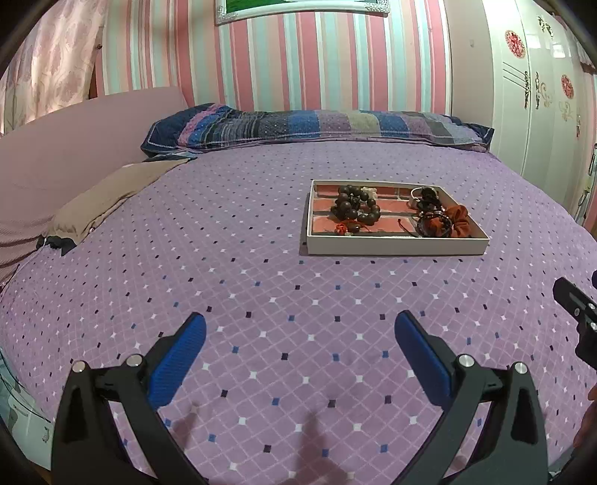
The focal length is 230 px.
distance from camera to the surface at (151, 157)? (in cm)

approx. 110.9 centimetres

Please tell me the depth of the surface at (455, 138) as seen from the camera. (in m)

approx. 1.041 metres

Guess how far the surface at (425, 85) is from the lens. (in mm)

approx. 1306 millimetres

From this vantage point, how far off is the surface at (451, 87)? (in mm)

approx. 1252 millimetres

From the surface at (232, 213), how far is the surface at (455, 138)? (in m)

approx. 1.350 metres

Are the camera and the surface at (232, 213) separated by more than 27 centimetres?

yep

